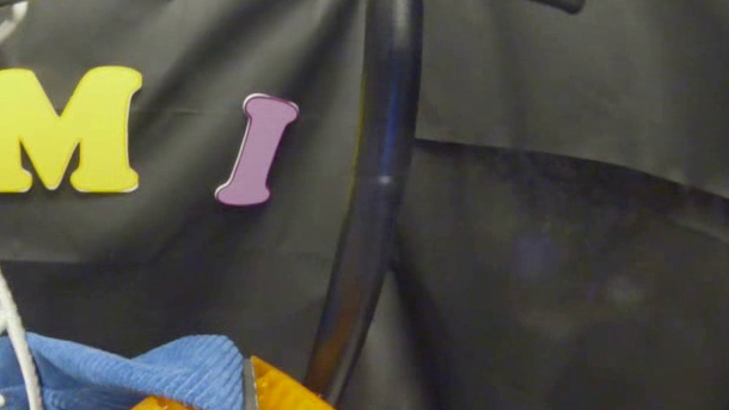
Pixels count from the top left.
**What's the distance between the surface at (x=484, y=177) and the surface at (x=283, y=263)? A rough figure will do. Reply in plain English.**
It comes to 22 inches.

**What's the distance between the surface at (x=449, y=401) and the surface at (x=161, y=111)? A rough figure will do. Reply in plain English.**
It comes to 37 inches.

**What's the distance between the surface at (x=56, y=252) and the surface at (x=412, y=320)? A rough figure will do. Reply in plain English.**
It comes to 33 inches.

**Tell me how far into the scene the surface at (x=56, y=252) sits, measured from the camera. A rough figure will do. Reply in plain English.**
The camera is 25 inches from the surface at (x=56, y=252).

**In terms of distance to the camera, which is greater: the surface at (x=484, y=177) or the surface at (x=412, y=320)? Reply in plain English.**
The surface at (x=412, y=320) is further.

